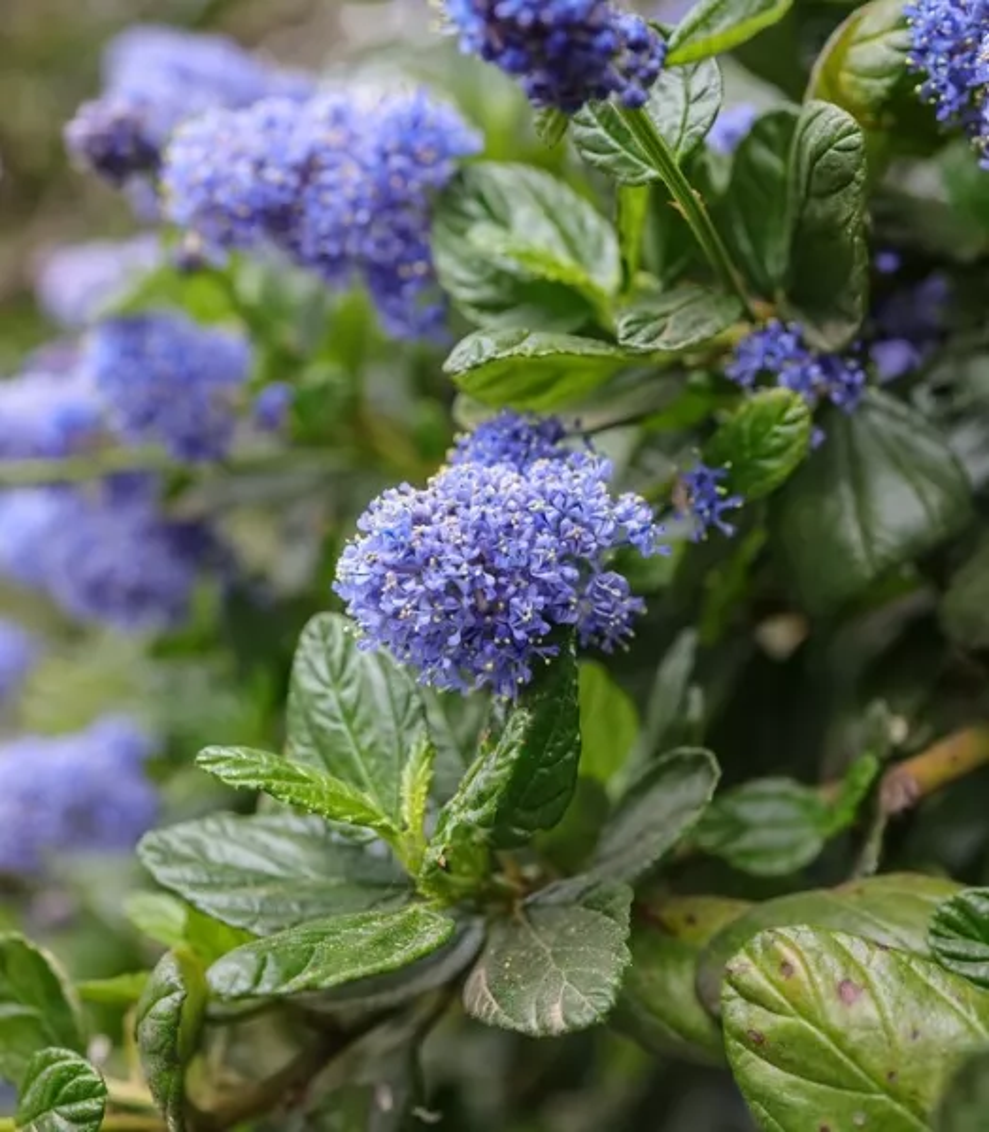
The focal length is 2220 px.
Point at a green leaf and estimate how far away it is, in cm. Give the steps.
Pixel: (268, 870)
Edge pixels: (138, 853), (404, 885)
Apparent size = √((404 - 138)² + (885 - 853)²) = 268 px
Physical size ≈ 3.3 cm
Depth = focal length × physical size / apparent size = 2220 × 3.3 / 268 = 27.3 cm
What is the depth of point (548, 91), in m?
0.233
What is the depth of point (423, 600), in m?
0.242
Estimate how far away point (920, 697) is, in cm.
31.3
